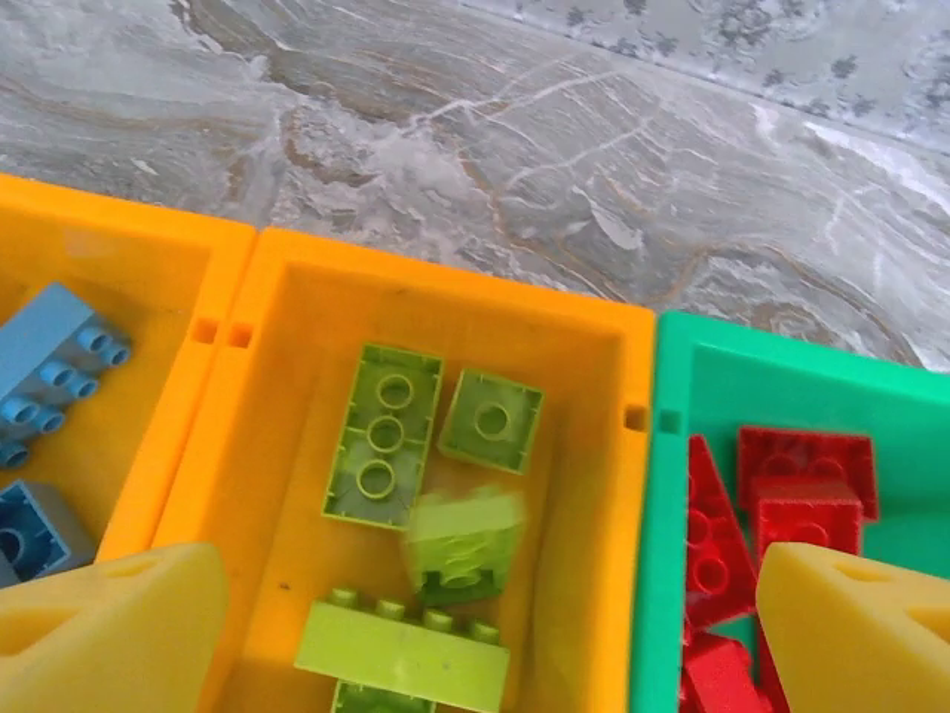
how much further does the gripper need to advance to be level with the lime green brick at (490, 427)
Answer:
11.4 centimeters from the fingertips.
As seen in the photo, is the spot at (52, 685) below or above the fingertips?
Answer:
The spot at (52, 685) appears below the fingertips in the photo.
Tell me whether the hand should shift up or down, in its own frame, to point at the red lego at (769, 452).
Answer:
Shift down.
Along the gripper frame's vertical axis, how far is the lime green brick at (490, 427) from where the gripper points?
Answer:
The gripper should go 4.4 centimeters down.
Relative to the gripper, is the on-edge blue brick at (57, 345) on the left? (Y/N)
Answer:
Y
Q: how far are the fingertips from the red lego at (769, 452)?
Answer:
16.7 centimeters away.
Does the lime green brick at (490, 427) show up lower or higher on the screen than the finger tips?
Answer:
The lime green brick at (490, 427) is higher in the shot.
